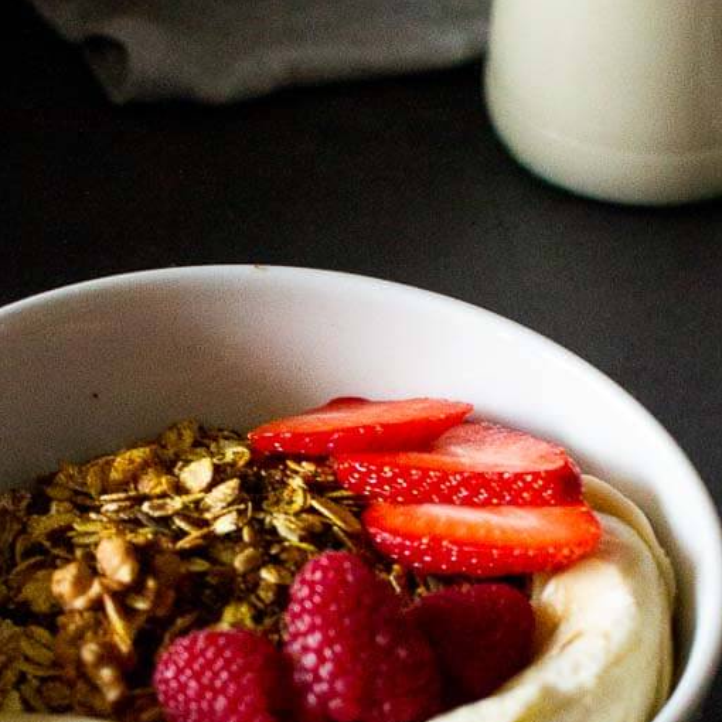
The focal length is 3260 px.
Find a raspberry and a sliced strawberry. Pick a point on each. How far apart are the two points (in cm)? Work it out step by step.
Raspberry: at (356, 651), depth ≈ 48.7 cm
Sliced strawberry: at (466, 470), depth ≈ 53.2 cm
Difference in the image plane ≈ 3.3 cm
Depth difference = 53.2 - 48.7 = 4.5 cm
Distance = √(difference in the image plane² + depth difference²) = √(3.3² + 4.5²) = 5.6 cm
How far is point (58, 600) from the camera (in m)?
0.522
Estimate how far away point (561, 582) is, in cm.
51.5
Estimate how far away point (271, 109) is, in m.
0.756
